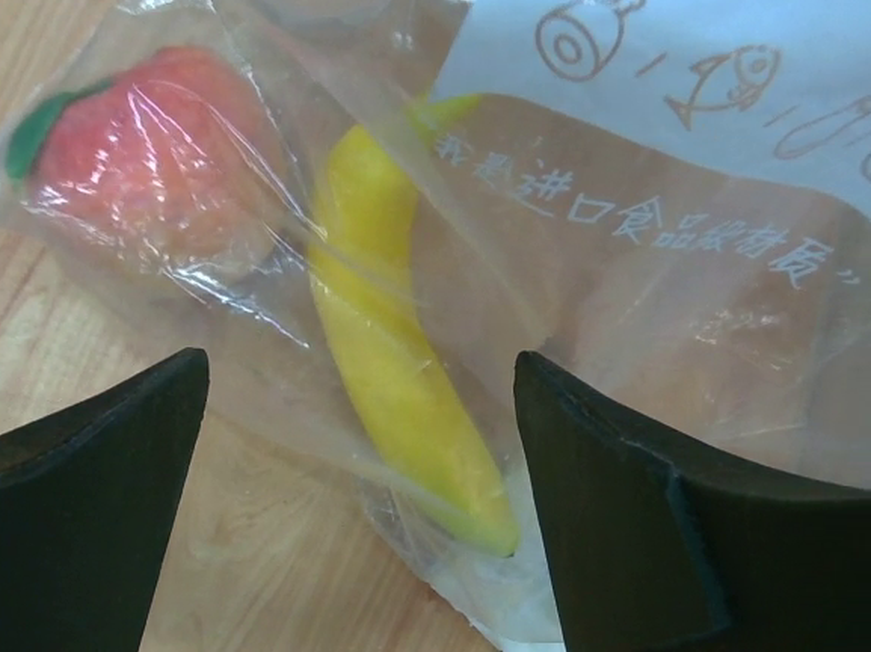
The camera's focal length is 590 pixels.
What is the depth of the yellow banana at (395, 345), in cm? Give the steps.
Actual size: about 15.4 cm
Endpoints: (336, 145), (452, 534)
Size in pixels = sqrt((452 - 336)^2 + (534 - 145)^2) = 406 px
Depth = focal length * actual size / size in pixels = 590 * 15.4 / 406 = 22.4 cm
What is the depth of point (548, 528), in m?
0.122
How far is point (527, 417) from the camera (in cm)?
14.1
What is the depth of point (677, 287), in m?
0.263
